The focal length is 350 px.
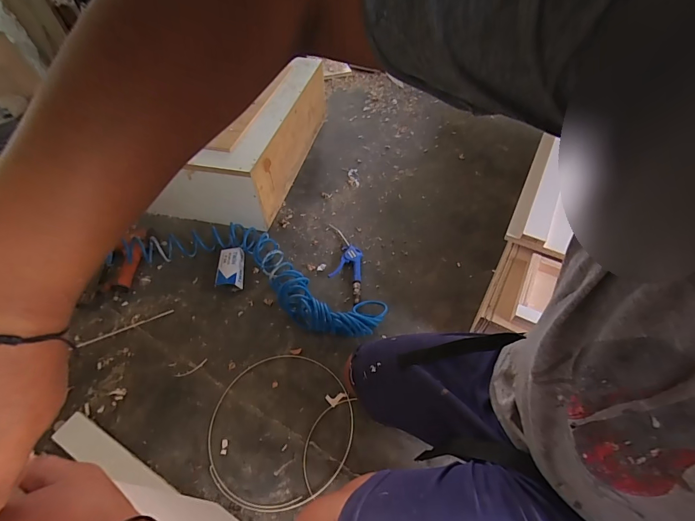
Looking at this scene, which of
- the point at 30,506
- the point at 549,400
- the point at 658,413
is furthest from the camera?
the point at 549,400

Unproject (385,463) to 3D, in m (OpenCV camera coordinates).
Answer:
(0.075, 0.403, 0.693)

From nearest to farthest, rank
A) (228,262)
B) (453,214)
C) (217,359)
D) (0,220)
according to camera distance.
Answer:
(0,220), (217,359), (228,262), (453,214)

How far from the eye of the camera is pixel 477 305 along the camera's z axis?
0.916 metres

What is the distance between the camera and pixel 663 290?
18.2 cm

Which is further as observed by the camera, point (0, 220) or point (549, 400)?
point (549, 400)

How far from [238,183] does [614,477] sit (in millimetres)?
919

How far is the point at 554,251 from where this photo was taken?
75.2 cm

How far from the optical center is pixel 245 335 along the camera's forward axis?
0.877 metres

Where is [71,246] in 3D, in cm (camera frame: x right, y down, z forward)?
(-12.8, -0.7, 16.1)

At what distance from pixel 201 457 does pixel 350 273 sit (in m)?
0.549

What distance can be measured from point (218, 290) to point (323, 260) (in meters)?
0.301

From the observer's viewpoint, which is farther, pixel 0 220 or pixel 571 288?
pixel 571 288

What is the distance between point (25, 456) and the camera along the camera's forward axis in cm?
16.6

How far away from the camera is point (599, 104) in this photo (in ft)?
0.611

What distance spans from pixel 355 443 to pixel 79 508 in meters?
0.601

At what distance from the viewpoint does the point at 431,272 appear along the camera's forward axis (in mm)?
993

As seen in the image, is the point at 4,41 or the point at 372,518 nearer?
the point at 372,518

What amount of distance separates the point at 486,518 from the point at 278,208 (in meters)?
0.998

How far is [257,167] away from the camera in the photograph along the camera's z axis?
938 mm

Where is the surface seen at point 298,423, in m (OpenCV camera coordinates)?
(-0.104, 0.346, 0.741)

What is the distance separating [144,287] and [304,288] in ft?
1.558

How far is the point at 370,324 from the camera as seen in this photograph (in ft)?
2.742
